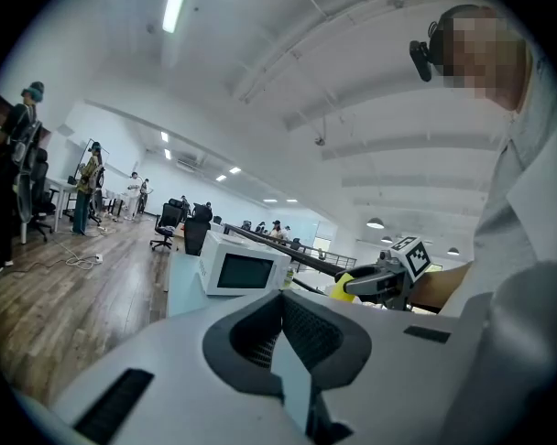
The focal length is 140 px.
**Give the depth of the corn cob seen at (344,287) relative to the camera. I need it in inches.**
9.1 in

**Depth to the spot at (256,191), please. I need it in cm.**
529.2 cm

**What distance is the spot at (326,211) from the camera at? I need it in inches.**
176.0 in

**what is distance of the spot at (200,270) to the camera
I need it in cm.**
67.5 cm

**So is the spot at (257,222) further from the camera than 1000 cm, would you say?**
no

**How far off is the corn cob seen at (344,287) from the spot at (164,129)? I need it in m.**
2.813 m

